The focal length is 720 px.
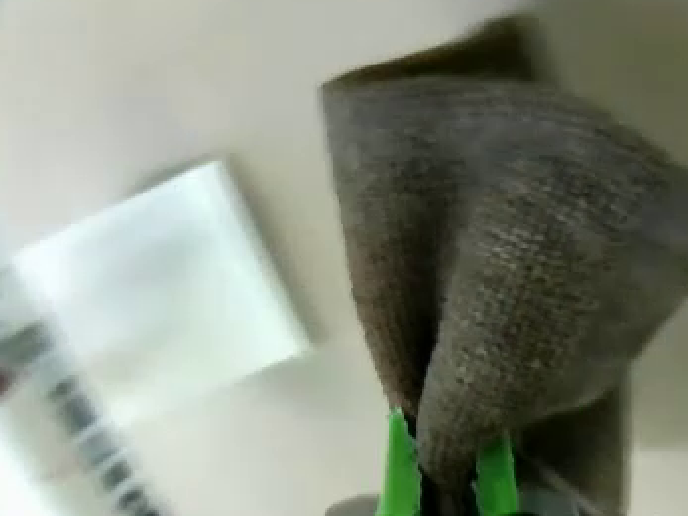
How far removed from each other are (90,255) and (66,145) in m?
0.185

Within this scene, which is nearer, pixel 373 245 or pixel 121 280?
pixel 373 245

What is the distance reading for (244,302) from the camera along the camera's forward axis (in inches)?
14.35

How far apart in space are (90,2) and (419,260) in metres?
0.352

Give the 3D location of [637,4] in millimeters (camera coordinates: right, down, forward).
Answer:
(81, -71, 183)

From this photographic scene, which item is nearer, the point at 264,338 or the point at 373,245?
the point at 373,245

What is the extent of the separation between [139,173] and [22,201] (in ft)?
0.964

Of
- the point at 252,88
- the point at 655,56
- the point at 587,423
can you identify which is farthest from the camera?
the point at 252,88

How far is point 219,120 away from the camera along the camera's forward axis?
1.164 feet

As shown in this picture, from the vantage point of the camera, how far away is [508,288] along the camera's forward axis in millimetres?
114

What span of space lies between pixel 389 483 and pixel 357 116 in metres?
0.062

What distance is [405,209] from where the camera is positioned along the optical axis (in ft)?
0.408

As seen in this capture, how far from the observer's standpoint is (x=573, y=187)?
10.9cm

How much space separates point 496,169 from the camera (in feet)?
0.376

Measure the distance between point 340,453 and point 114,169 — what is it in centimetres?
23.8

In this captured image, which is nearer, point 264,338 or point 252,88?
point 252,88

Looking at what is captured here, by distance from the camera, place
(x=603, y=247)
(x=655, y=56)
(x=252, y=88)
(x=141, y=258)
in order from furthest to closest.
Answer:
(x=141, y=258) > (x=252, y=88) > (x=655, y=56) > (x=603, y=247)

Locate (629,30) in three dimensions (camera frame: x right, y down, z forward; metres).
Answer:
(0.081, -0.065, 0.189)

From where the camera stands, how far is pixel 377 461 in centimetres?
40.3

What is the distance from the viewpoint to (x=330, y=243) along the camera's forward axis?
1.103ft

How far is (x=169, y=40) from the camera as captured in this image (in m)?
0.356

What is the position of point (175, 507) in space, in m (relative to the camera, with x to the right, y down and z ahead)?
(-0.196, 0.283, 0.783)

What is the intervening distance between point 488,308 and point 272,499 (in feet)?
1.573
